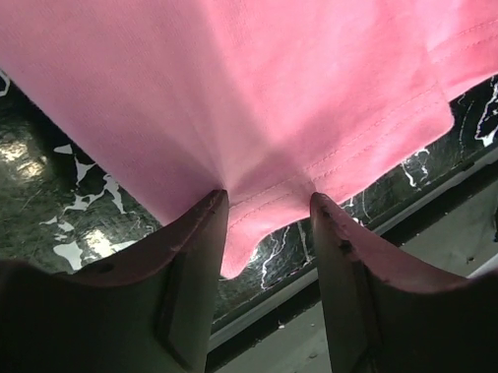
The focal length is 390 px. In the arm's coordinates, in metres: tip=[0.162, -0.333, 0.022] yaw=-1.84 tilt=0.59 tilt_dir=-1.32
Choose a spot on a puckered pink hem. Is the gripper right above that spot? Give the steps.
Puckered pink hem: pixel (290, 195)
Spot straight below the gripper: (263, 199)
Offset right in the picture: about 0.010 m
Offset up in the picture: about 0.000 m
Picture right, in the arm's axes = (cos(yaw), sin(yaw)) = (cos(-1.84), sin(-1.84)) = (-0.266, -0.964)
Picture up, in the arm's axes = (-sin(yaw), cos(yaw)) = (0.964, -0.266)
Move = offset right * picture right + offset up * picture up = 0.010 * (-0.266, -0.964) + 0.000 * (0.964, -0.266) = (-0.003, -0.010) m
Target = tip + move = (0.162, -0.333) + (-0.003, -0.010) = (0.159, -0.343) m
Distance to move = sqrt((-0.003)^2 + (-0.010)^2) = 0.010 m
Lined up (within 0.02 m)? 0.010 < 0.02, so yes
